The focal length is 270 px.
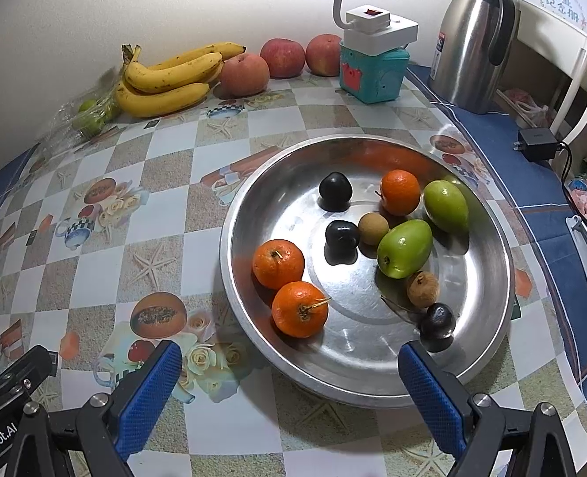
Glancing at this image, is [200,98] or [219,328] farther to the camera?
[200,98]

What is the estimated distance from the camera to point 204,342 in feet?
0.589

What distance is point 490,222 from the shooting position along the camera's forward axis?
196mm

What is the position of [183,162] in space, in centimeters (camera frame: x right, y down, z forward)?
(-12.5, -9.0, 28.6)

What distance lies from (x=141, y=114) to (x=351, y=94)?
1.054 feet

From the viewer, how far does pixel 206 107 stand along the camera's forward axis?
0.352m

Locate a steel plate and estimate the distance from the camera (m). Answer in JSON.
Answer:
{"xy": [480, 326], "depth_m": 0.163}

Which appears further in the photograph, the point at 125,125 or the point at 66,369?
the point at 125,125

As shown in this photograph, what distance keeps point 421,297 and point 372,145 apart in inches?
6.01

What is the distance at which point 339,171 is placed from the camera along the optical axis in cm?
25.9

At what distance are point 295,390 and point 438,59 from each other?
521mm

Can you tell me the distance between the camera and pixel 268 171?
0.227m

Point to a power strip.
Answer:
(381,35)

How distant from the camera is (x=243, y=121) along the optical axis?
12.64 inches

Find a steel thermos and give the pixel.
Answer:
[473, 38]

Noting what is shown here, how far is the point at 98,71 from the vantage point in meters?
0.365

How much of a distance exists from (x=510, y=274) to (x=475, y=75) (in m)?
0.364

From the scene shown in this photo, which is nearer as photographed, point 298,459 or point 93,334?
point 298,459

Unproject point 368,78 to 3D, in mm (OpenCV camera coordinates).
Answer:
(100, -218, 309)

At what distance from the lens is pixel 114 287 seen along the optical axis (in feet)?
0.676
